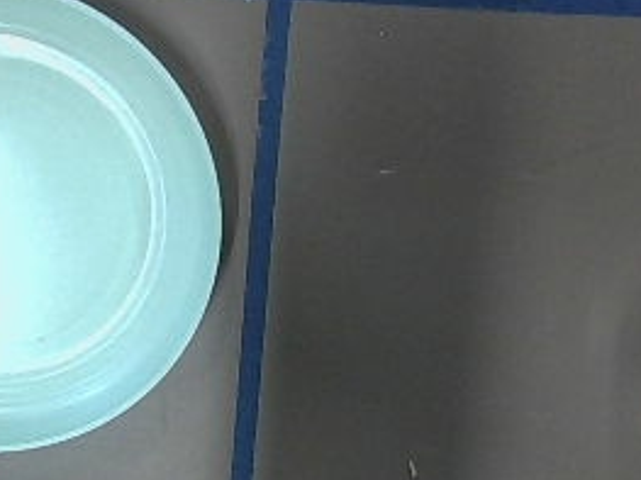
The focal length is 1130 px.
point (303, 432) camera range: 52.0 cm.
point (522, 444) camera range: 53.1 cm.
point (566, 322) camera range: 52.5 cm.
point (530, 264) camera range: 51.9 cm.
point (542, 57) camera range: 50.6 cm.
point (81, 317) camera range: 49.6 cm.
